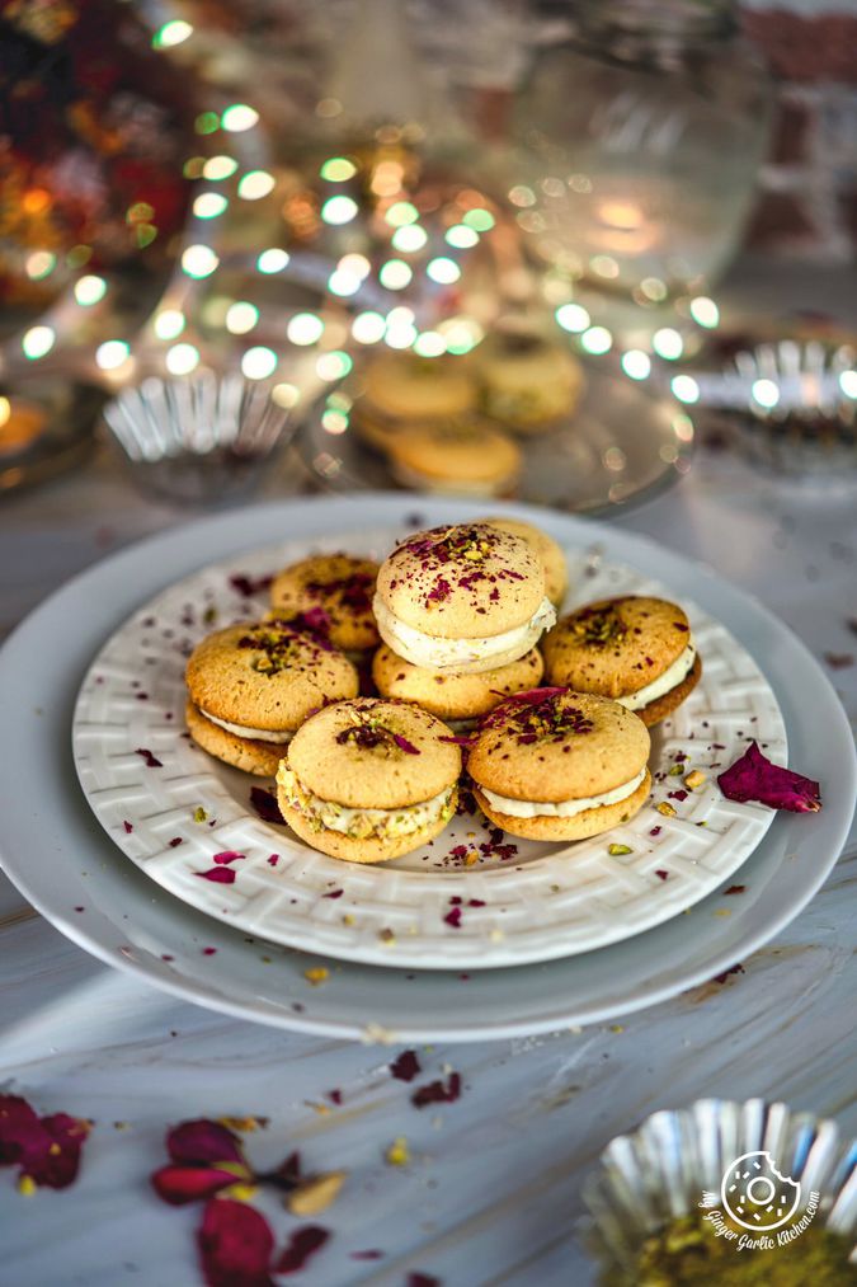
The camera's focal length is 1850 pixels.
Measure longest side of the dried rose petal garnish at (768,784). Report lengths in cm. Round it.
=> 3 centimeters
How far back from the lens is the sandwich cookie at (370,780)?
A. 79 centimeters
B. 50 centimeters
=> B
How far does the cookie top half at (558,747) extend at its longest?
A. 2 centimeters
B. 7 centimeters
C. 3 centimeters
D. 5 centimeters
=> D
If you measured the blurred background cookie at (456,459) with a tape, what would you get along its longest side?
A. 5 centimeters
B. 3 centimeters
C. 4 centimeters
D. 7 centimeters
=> A
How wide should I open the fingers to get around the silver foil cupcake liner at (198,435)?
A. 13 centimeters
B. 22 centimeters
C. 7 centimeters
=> C
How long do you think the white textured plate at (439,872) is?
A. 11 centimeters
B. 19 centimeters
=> B
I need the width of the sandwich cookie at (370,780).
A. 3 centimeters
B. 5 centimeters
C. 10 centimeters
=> B
